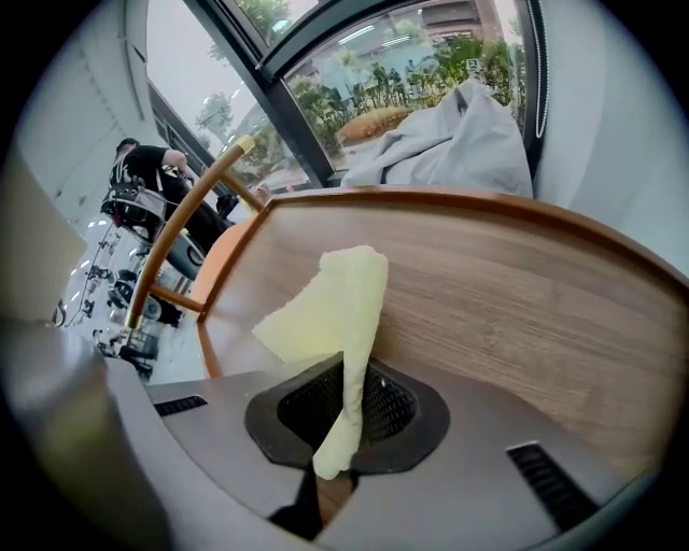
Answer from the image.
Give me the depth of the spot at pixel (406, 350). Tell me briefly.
Roughly 9.5 cm.
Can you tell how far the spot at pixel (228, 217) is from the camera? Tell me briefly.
Around 172.8 cm.
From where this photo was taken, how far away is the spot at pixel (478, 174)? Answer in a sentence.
I'd say 19.7 cm.
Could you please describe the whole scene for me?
A gripper is holding a pale yellow piece of fabric over a wood-grain table with a raised edge. A wooden chair stands to the left, with a person in dark clothing and some equipment further back. Behind the table, grey fabric is draped in front of dark-framed windows that look out on greenery.
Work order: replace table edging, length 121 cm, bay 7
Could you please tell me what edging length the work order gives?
121 cm
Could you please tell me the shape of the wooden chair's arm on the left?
Long and gently curved
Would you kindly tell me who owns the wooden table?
I'm afraid the photo can't tell me who owns the table.
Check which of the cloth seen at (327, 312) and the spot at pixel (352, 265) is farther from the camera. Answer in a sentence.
That would be the cloth seen at (327, 312).
